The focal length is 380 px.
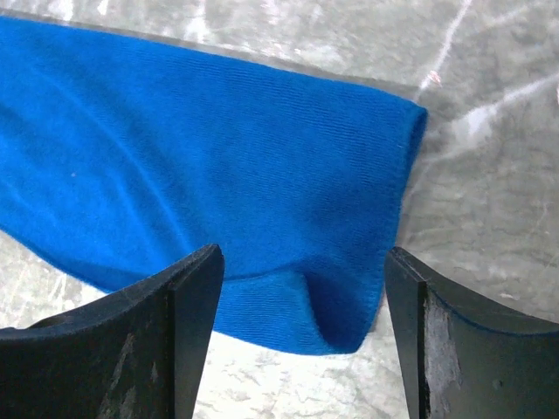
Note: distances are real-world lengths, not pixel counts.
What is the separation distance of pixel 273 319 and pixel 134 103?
14.5 cm

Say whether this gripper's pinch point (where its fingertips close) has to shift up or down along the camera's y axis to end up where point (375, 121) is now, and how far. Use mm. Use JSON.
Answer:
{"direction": "up", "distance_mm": 56}

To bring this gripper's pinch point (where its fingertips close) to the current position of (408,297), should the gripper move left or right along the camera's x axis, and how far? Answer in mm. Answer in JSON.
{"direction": "right", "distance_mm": 27}

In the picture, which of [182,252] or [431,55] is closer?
[431,55]

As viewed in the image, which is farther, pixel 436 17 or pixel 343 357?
pixel 343 357

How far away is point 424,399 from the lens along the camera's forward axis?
0.090 m

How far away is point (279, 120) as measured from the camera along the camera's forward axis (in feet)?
0.596

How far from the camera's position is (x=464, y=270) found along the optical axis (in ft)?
0.500

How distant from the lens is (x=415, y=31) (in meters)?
0.156

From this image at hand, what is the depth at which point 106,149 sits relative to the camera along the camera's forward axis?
0.788ft

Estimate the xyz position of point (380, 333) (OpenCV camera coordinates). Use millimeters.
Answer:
(47, 57, 172)

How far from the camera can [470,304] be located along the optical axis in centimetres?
8.1

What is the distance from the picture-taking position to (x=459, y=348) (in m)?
0.067

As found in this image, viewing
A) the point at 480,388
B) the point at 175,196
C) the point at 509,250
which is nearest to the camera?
the point at 480,388

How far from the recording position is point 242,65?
192mm

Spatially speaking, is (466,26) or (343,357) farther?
(343,357)

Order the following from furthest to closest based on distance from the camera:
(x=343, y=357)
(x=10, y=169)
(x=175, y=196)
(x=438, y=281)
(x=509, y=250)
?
(x=10, y=169) → (x=175, y=196) → (x=343, y=357) → (x=509, y=250) → (x=438, y=281)

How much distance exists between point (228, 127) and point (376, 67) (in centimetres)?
7.8

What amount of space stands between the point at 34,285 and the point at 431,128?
29.9 centimetres

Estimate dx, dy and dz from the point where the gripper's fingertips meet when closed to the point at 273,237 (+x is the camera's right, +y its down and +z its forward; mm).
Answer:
(-12, -4, 38)

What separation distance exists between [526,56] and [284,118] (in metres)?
0.104

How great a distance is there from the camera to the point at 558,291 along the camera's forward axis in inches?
5.34

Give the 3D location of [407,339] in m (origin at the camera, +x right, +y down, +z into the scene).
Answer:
(0.037, 0.037, 0.106)

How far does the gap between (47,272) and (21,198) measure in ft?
0.184

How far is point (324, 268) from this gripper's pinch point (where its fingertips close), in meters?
0.030

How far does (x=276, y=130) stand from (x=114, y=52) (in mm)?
124

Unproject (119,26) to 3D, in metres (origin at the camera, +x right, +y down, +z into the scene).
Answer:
(-0.097, -0.112, 0.240)
